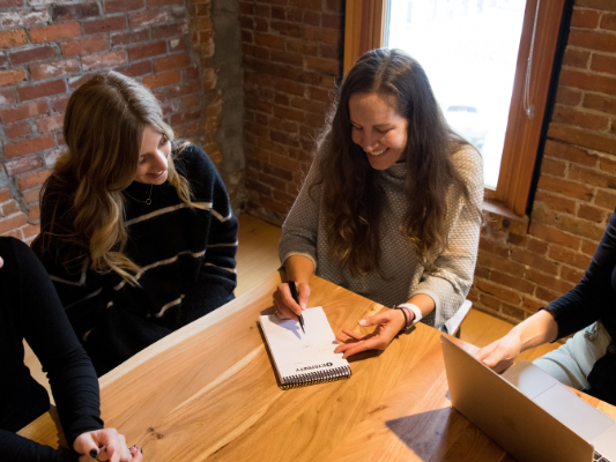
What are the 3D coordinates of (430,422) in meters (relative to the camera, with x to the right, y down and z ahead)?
(0.25, 0.39, 1.15)

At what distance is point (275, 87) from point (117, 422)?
2365 mm

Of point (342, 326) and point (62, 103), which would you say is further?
point (62, 103)

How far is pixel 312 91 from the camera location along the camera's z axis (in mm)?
3039

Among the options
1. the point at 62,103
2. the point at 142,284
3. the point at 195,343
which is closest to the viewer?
the point at 195,343

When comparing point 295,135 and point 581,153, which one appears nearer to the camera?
point 581,153

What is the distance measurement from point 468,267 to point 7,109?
1978 mm

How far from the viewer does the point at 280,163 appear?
3.40m

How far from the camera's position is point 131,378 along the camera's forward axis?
127 centimetres

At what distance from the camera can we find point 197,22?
302 cm

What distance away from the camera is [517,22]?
2.34 metres

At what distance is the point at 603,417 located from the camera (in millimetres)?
1141

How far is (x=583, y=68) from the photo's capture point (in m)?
2.12

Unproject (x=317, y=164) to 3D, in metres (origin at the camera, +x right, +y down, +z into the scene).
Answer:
(0.03, -0.20, 1.76)

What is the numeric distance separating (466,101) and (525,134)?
41 cm

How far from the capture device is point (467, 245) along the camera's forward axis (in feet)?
5.40

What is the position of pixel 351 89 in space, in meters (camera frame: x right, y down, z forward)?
(0.12, -0.39, 1.57)

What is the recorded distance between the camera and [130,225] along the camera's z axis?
1.70 m

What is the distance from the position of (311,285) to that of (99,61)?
5.65ft

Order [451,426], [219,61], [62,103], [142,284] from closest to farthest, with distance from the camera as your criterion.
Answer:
[451,426]
[142,284]
[62,103]
[219,61]

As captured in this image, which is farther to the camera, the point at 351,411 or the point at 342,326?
the point at 342,326

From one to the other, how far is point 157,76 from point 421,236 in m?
1.87

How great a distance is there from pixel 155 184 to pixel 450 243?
88 centimetres
